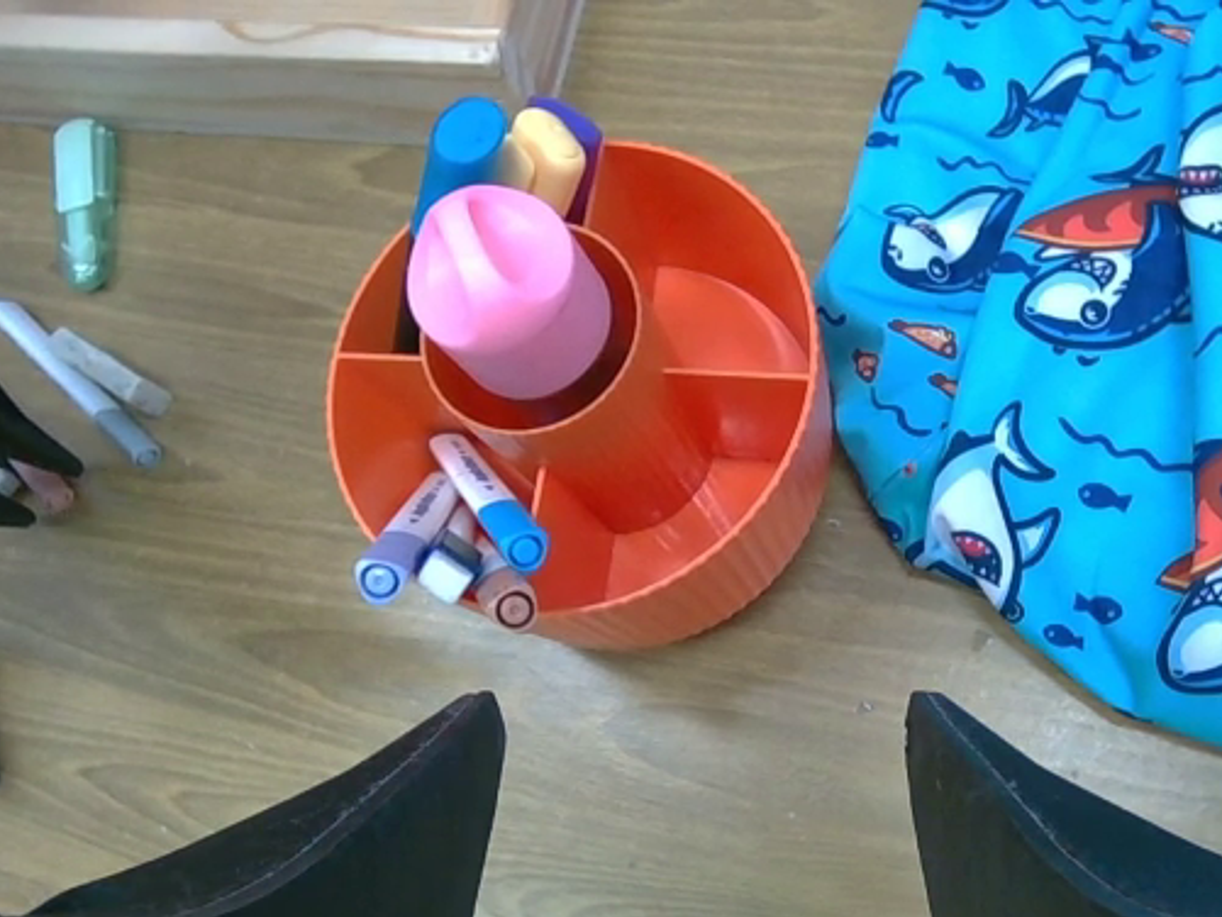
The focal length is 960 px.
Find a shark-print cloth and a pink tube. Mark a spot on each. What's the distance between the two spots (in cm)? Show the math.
Shark-print cloth: pixel (1167, 279), depth: about 30.9 cm
Pink tube: pixel (506, 293), depth: about 21.3 cm
Offset in the image plane: about 19.5 cm
Depth offset = 30.9 - 21.3 = 9.6 cm
Straight-line distance = sqrt(offset in the image plane^2 + depth offset^2) = sqrt(19.5^2 + 9.6^2) = 21.7 cm
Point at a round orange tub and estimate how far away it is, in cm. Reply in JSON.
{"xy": [674, 476], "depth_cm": 31.0}
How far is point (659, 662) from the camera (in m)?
0.352
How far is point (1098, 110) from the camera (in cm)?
34.4
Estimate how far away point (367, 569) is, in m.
0.232
